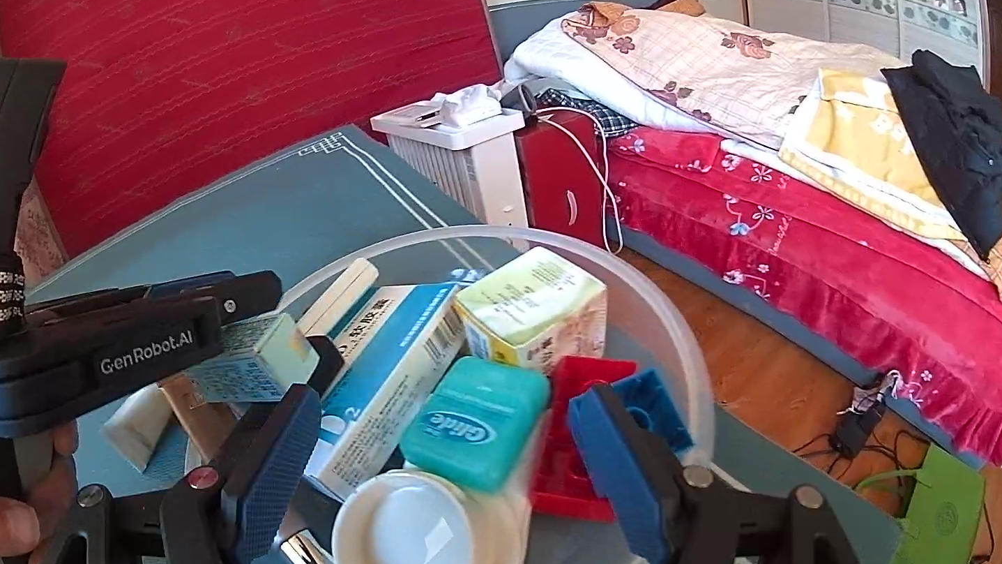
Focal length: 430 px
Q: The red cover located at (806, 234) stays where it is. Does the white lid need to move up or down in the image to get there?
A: up
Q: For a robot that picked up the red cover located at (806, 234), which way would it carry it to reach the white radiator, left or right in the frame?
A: left
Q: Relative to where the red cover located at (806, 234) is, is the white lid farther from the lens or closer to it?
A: closer
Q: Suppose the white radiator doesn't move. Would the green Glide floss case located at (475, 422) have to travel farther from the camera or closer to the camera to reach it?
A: farther
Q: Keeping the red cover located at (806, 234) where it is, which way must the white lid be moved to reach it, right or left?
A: right
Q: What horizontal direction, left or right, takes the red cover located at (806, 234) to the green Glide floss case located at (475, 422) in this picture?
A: left
